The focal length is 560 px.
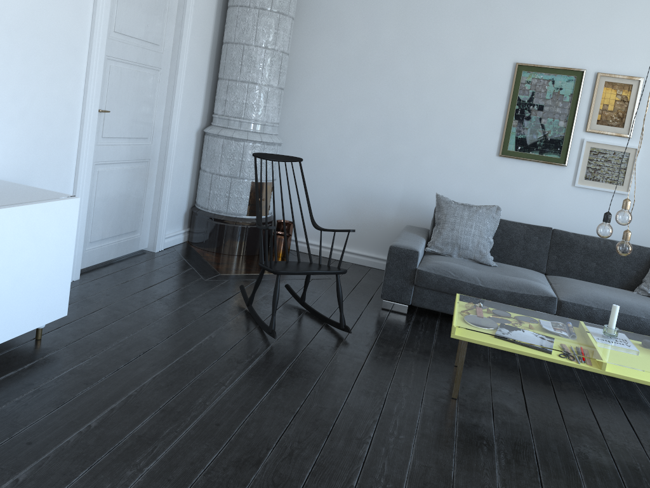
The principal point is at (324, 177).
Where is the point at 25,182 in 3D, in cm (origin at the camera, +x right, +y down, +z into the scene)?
(-169, 3, 316)

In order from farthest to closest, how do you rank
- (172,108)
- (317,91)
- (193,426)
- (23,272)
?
(317,91), (172,108), (23,272), (193,426)

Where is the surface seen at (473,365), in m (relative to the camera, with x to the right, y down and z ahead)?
(0.88, 1.12, 3.31)

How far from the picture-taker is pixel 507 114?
4837 millimetres

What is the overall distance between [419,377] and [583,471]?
2.95 ft

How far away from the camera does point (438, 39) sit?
4.97 metres

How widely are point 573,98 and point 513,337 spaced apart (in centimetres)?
721

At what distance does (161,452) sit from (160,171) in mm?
2814

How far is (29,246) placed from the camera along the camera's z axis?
2506mm

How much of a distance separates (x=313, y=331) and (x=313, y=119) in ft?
7.83

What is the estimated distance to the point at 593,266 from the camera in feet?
14.2

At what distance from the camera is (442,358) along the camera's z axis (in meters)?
3.36

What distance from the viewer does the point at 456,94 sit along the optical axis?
496 centimetres

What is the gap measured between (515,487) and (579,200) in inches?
122

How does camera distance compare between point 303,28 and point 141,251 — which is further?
point 303,28

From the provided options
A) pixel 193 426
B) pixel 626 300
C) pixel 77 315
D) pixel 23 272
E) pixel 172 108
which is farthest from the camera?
pixel 172 108

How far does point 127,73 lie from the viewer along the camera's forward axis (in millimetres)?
3969

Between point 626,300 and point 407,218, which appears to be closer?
point 626,300

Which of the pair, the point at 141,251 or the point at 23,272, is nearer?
the point at 23,272

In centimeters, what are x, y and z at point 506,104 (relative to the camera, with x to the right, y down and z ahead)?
(157, -63, 486)

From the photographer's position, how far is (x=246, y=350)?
3040mm

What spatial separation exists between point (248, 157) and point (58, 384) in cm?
270

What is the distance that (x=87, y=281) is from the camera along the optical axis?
3715 mm
